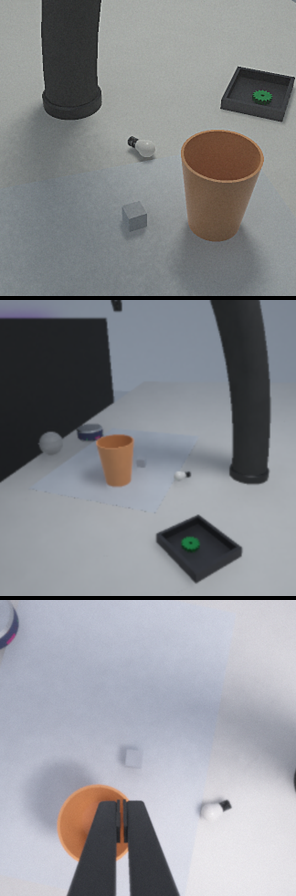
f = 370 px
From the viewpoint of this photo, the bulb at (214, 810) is 0.484 metres away.
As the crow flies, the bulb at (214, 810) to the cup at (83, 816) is 0.174 metres.
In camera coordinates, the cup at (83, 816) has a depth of 0.487 metres.
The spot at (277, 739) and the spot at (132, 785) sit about 0.214 metres from each other.
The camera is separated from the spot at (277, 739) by 0.528 metres.
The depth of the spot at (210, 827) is 0.502 metres.
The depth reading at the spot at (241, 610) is 0.555 metres.
